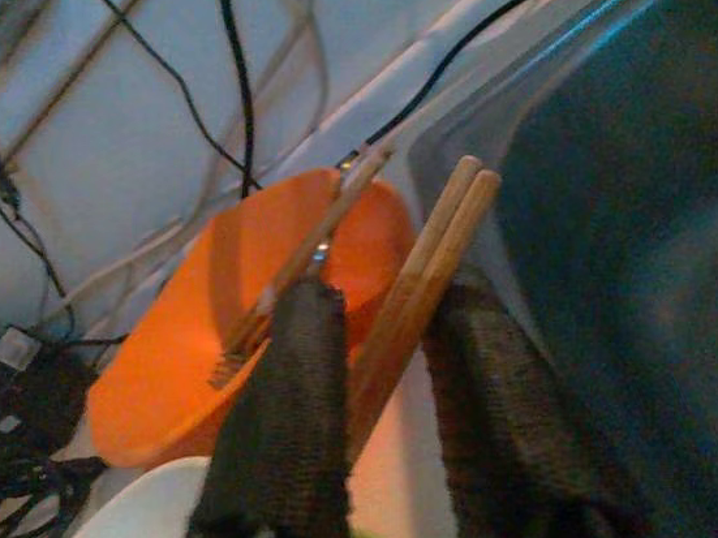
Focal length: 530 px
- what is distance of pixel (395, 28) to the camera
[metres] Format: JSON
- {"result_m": 0.382}
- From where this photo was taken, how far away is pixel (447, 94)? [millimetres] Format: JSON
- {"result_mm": 378}
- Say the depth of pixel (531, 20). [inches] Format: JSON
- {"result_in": 14.3}
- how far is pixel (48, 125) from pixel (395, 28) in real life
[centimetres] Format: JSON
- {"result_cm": 28.1}
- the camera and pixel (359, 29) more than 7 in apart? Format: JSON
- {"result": true}
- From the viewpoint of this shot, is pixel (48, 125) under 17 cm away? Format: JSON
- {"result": false}
